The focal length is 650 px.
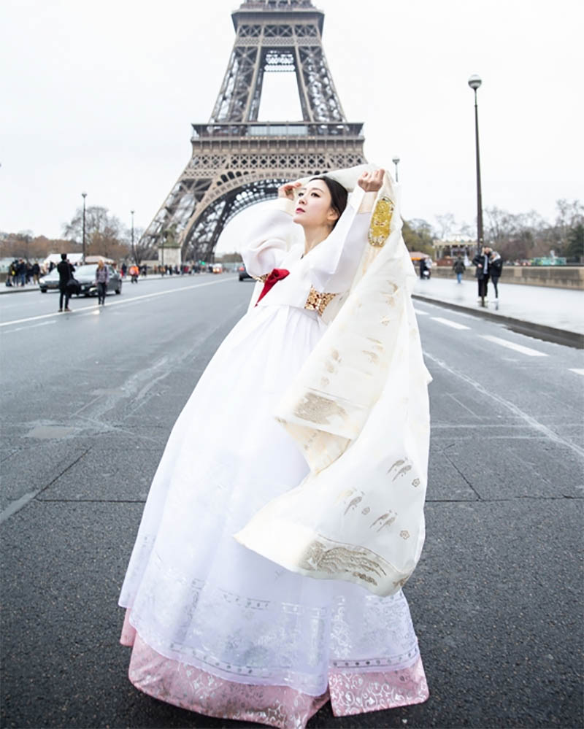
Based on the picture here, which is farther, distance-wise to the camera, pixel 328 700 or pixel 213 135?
pixel 213 135

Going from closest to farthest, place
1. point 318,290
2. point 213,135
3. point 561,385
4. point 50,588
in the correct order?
1. point 318,290
2. point 50,588
3. point 561,385
4. point 213,135

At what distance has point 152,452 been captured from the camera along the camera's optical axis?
4.27m

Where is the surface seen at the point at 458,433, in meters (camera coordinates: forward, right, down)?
(4.96, 1.28, 0.53)

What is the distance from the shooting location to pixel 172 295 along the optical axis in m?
24.8

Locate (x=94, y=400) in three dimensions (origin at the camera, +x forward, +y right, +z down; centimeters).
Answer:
(604, -184, 34)

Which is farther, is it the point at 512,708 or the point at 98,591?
the point at 98,591

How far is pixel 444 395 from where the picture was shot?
652cm

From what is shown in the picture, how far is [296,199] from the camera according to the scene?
2375 millimetres

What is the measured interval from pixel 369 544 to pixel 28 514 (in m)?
2.07

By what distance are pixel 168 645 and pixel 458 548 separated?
4.99 ft

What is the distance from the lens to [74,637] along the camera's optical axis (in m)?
2.13

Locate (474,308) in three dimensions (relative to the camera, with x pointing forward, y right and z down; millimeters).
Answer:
(16953, 4778, -1475)

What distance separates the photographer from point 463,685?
1.91 meters

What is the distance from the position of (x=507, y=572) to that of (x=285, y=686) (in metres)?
1.21

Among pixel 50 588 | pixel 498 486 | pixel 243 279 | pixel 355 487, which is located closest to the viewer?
pixel 355 487

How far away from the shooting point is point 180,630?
70.1 inches

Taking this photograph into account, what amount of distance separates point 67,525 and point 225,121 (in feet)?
187

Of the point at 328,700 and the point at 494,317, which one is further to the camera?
the point at 494,317

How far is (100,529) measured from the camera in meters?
2.98

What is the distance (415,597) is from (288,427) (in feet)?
3.54

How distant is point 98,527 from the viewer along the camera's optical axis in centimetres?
299

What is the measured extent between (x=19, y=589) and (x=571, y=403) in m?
5.14
